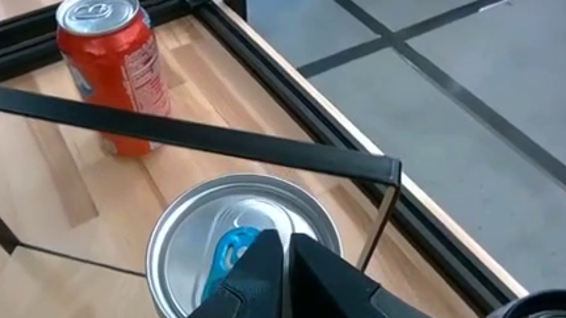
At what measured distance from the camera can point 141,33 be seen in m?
0.285

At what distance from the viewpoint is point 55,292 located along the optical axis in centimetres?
23.5

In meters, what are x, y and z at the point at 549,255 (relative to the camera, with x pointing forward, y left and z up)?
(1.269, -0.761, -0.278)

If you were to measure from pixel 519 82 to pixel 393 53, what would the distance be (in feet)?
1.617

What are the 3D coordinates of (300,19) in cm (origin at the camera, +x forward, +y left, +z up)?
(200.7, -7.3, 63.3)

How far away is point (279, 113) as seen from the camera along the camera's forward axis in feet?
1.309

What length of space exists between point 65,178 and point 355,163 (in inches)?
11.46

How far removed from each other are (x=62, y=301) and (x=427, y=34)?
197.1cm

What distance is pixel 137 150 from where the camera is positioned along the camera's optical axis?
1.134 feet

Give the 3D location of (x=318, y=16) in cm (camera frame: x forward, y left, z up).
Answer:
(202.4, -15.8, 64.9)

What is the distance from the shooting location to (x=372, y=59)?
5.997ft

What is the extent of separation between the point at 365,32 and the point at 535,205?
39.21 inches

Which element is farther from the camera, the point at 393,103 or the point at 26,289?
the point at 393,103

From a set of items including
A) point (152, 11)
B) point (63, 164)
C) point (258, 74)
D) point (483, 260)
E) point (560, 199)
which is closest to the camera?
point (483, 260)

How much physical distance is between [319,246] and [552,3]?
2.485 metres

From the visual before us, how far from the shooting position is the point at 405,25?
1.985 meters

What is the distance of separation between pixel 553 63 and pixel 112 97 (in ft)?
6.517

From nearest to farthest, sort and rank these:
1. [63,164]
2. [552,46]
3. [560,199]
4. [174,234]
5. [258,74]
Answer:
[174,234], [63,164], [258,74], [560,199], [552,46]

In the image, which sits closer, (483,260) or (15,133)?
(483,260)

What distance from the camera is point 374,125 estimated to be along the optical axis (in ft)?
5.197

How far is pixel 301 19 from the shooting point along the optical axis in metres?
2.007

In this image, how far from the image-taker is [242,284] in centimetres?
7.5

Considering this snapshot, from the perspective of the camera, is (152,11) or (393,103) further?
(393,103)
